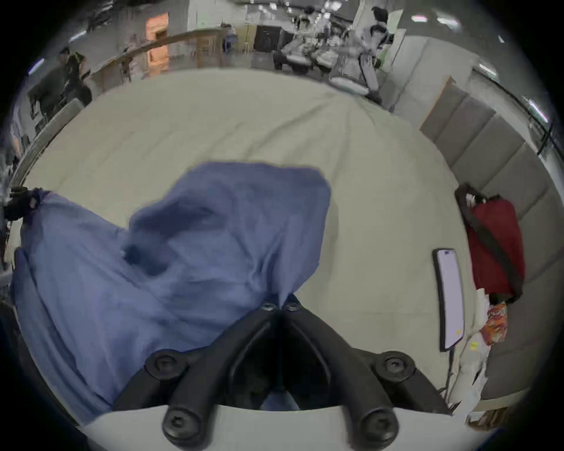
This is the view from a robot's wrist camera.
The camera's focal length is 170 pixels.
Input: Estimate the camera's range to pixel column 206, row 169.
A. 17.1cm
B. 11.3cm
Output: A. 17.1cm
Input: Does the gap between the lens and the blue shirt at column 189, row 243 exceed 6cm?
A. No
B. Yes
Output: B. Yes
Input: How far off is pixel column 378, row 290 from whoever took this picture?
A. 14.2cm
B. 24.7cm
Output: A. 14.2cm
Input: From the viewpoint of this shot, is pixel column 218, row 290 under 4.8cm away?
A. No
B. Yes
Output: A. No
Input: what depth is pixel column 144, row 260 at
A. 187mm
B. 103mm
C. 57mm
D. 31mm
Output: B. 103mm
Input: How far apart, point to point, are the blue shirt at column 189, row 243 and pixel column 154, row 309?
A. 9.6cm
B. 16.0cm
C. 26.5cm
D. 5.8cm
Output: D. 5.8cm
